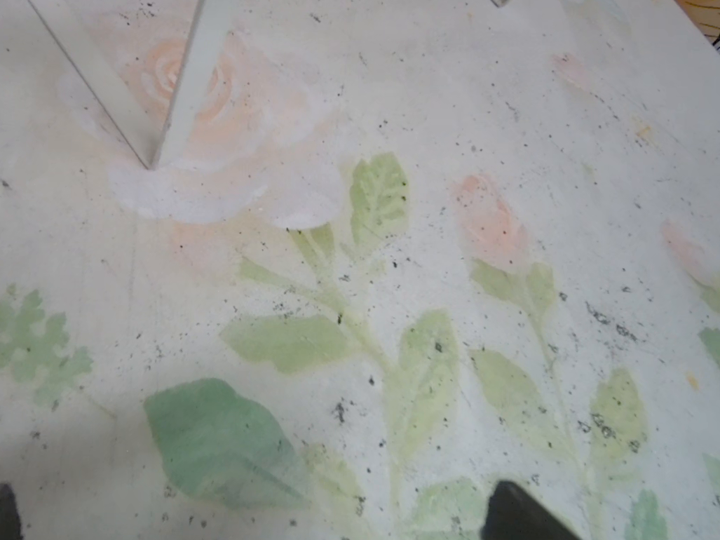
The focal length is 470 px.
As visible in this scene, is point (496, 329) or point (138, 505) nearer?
point (138, 505)

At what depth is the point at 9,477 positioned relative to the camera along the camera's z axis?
10.1 cm

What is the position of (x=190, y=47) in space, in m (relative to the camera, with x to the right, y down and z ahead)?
(-0.042, -0.052, 0.109)

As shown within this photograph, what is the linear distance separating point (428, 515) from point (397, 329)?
0.189ft

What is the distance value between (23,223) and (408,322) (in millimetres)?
137

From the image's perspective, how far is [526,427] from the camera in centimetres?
20.3

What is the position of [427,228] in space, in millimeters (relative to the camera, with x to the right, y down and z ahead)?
(26, -17, 215)

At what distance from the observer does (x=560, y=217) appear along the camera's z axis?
276 millimetres

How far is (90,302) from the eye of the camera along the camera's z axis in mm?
125

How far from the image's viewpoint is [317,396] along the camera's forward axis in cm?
15.6

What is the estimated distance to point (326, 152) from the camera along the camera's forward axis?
200 mm

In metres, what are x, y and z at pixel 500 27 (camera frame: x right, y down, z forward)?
(0.088, -0.150, 0.331)

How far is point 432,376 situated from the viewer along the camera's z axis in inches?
7.33

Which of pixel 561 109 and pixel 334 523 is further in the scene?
pixel 561 109

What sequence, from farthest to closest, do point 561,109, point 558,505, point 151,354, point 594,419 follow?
1. point 561,109
2. point 594,419
3. point 558,505
4. point 151,354

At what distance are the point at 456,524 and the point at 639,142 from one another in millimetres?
294

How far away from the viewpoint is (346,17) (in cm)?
24.6

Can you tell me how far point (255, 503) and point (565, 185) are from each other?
0.23 metres

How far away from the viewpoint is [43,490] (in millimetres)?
104

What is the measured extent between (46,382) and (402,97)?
0.20 meters

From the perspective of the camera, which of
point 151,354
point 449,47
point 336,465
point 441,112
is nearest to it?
point 151,354

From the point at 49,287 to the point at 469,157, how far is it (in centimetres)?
20.2

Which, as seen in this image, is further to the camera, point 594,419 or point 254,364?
point 594,419
